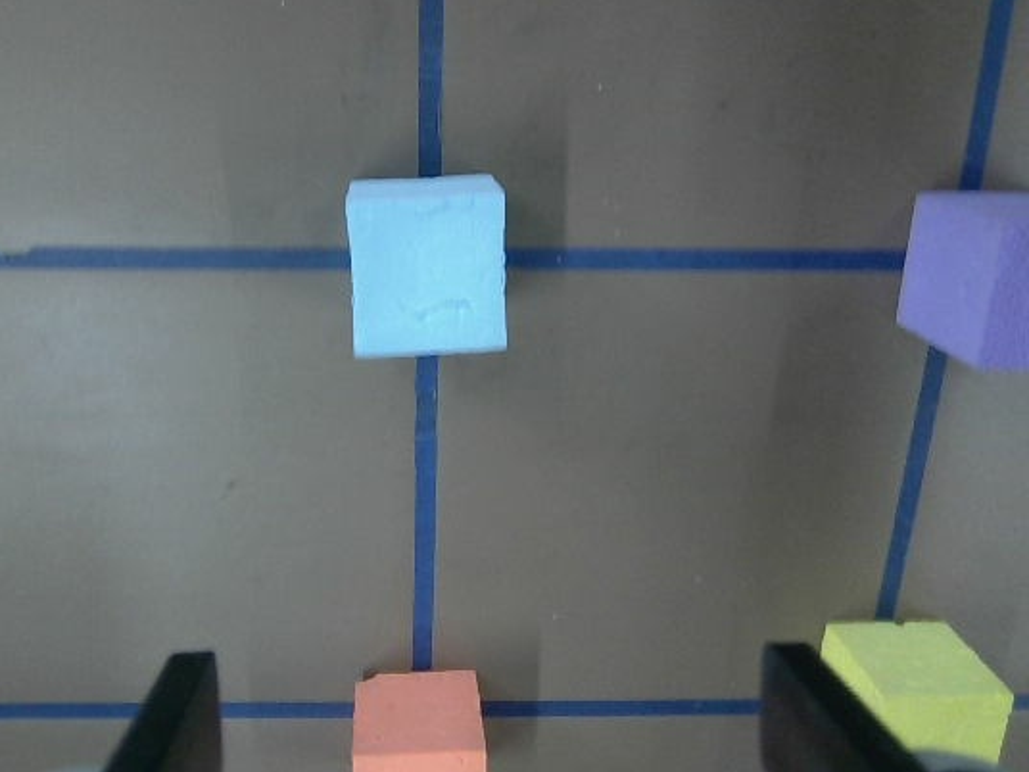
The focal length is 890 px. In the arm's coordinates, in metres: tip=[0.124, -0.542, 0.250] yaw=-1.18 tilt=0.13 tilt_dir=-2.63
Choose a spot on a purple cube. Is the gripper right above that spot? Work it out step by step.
Purple cube: pixel (966, 258)
Going straight down, the gripper lands at: (435, 335)
Offset right in the image ≈ 0.212 m
Offset up in the image ≈ 0.036 m
Image right, in the arm's axes = (cos(yaw), sin(yaw)) = (cos(-1.18), sin(-1.18)) = (0.381, -0.925)
Image up, in the arm's axes = (-sin(yaw), cos(yaw)) = (0.925, 0.381)
Move = offset right × image right + offset up × image up = 0.212 × (0.381, -0.925) + 0.036 × (0.925, 0.381) = (0.114, -0.182) m
New position = tip + move = (0.124, -0.542) + (0.114, -0.182) = (0.238, -0.724) m
Length of the move = √(0.114² + (-0.182)²) = 0.215 m
Lined up (within 0.02 m)? 0.215 ≥ 0.02, so no
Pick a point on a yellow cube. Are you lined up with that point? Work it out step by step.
Yellow cube: pixel (916, 675)
Going straight down, the gripper lands at: (435, 335)
Offset right in the image ≈ 0.222 m
Offset up in the image ≈ -0.163 m
Image right, in the arm's axes = (cos(yaw), sin(yaw)) = (cos(-1.18), sin(-1.18)) = (0.381, -0.925)
Image up, in the arm's axes = (-sin(yaw), cos(yaw)) = (0.925, 0.381)
Move = offset right × image right + offset up × image up = 0.222 × (0.381, -0.925) + (-0.163) × (0.925, 0.381) = (-0.066, -0.267) m
New position = tip + move = (0.124, -0.542) + (-0.066, -0.267) = (0.058, -0.809) m
Length of the move = √((-0.066)² + (-0.267)²) = 0.275 m
Lined up (within 0.02 m)? 0.275 ≥ 0.02, so no
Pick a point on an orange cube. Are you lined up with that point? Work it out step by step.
Orange cube: pixel (421, 751)
Going straight down, the gripper lands at: (435, 335)
Offset right in the image ≈ -0.012 m
Offset up in the image ≈ -0.184 m
Image right, in the arm's axes = (cos(yaw), sin(yaw)) = (cos(-1.18), sin(-1.18)) = (0.381, -0.925)
Image up, in the arm's axes = (-sin(yaw), cos(yaw)) = (0.925, 0.381)
Move = offset right × image right + offset up × image up = -0.012 × (0.381, -0.925) + (-0.184) × (0.925, 0.381) = (-0.175, -0.059) m
New position = tip + move = (0.124, -0.542) + (-0.175, -0.059) = (-0.051, -0.601) m
Length of the move = √((-0.175)² + (-0.059)²) = 0.185 m
Lined up (within 0.02 m)? 0.185 ≥ 0.02, so no
